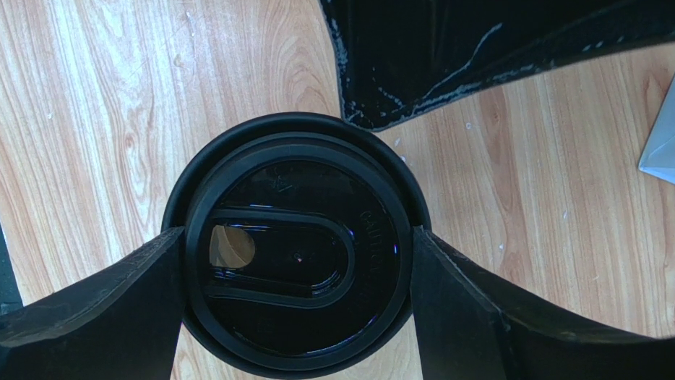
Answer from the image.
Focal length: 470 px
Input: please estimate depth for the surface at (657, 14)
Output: Depth: 0.075 metres.
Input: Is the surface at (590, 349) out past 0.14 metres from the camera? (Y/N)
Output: N
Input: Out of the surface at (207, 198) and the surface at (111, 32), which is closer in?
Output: The surface at (207, 198) is nearer.
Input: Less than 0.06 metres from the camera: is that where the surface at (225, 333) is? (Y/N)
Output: N
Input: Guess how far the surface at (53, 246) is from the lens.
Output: About 0.229 metres from the camera.
